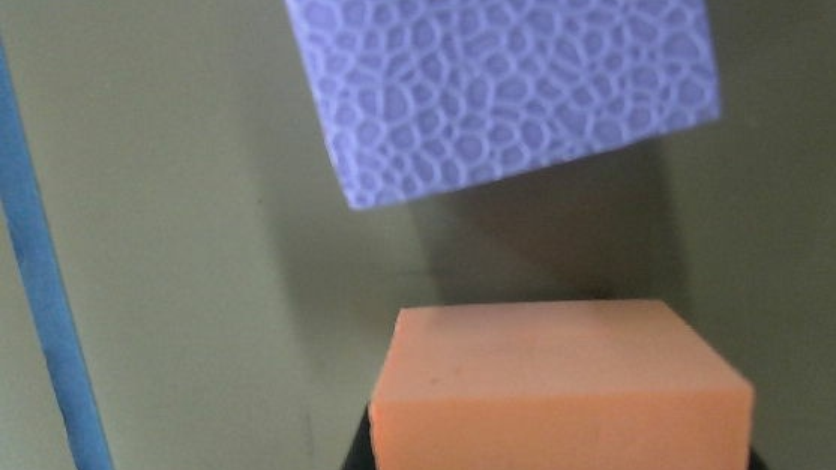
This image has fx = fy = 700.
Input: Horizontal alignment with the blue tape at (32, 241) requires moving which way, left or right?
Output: left
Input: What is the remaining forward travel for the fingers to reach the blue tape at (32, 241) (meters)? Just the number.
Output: 0.022
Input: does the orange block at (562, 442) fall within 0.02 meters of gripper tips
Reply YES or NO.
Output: NO.
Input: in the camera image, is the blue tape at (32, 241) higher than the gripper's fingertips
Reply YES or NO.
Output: YES.
